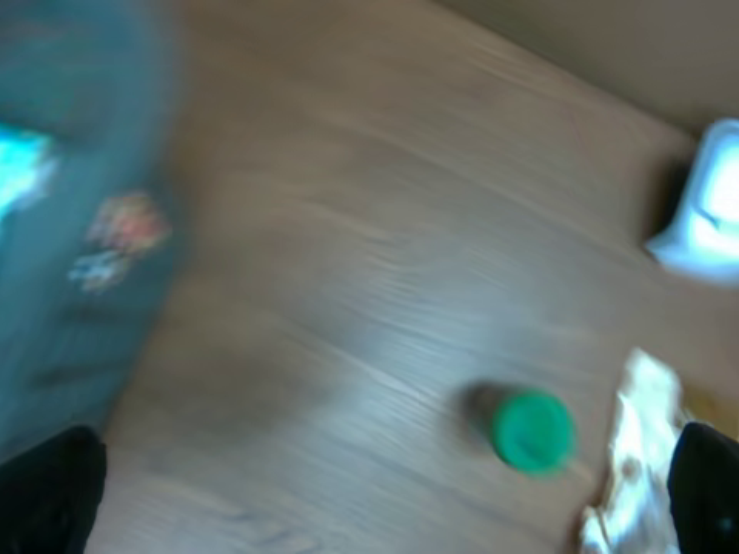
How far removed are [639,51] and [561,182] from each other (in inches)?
5.50

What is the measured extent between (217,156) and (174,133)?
4.6 centimetres

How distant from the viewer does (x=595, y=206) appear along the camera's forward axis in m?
0.526

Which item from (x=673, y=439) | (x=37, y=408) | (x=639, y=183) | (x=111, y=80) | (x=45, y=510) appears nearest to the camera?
(x=45, y=510)

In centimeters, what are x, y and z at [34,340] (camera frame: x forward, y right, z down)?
(40.7, -27.4, 5.2)

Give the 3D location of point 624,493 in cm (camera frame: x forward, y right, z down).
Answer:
(47.7, 24.6, 20.9)

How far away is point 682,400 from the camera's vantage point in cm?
50.6

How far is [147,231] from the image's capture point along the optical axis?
0.435 m

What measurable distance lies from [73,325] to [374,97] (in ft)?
1.154

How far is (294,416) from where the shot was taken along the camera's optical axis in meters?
0.458

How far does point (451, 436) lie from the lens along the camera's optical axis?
0.472m

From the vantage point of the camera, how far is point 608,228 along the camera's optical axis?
52.4 cm

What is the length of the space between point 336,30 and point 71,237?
0.328 meters

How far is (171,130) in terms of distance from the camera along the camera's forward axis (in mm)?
481

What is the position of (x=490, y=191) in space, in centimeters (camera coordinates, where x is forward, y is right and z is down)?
(51.4, 12.4, -8.8)

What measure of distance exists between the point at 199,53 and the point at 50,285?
0.264 metres

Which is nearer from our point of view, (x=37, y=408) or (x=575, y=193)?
(x=37, y=408)

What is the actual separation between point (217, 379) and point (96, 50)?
32.0 centimetres

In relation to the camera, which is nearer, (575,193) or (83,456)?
(83,456)

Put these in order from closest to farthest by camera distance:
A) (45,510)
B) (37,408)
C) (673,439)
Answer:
(45,510)
(37,408)
(673,439)

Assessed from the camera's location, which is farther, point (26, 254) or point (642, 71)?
point (642, 71)

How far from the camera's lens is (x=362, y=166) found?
0.501 m

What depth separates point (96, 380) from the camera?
407 mm
